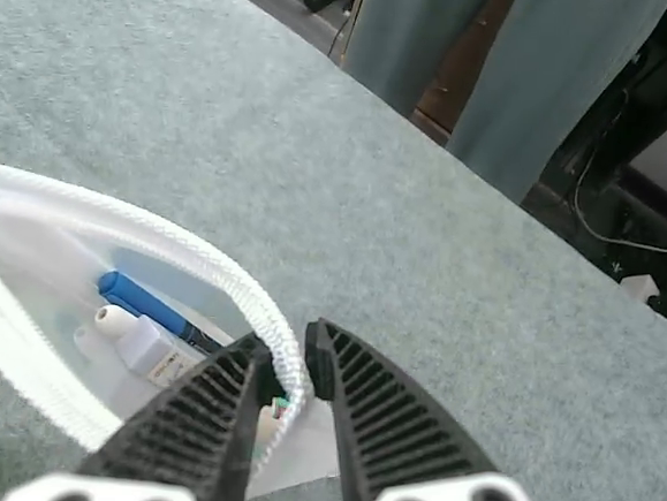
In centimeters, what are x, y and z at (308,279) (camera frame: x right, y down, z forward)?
(-2.1, 2.4, 44.0)

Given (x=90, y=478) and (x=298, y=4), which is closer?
(x=90, y=478)

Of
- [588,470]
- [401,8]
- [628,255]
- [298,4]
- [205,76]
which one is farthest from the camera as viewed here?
[298,4]

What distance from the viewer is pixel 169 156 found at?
473 millimetres

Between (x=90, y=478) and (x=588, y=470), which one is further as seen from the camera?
(x=588, y=470)

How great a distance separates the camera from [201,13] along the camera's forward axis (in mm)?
583

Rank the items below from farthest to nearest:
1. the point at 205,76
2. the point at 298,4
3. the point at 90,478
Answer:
the point at 298,4
the point at 205,76
the point at 90,478

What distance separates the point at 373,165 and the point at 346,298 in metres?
0.155

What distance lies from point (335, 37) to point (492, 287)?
150.7 cm

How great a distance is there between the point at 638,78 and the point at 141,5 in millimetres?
1480

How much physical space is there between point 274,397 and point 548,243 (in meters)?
0.458

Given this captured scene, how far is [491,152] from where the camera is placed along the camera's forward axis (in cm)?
99.4

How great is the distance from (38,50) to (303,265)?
33.4 cm

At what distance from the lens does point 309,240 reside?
46.1 cm

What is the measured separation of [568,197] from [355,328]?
1449 mm

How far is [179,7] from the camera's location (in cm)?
58.0

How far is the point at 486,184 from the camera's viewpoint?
1.791ft

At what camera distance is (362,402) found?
104 millimetres

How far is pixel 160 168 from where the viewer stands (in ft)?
1.520

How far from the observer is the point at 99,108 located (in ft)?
1.584

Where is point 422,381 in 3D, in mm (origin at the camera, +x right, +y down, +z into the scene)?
(70, 104, 416)

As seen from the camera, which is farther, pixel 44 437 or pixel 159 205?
pixel 159 205

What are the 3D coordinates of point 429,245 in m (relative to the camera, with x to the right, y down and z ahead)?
(0.089, -0.004, 0.488)
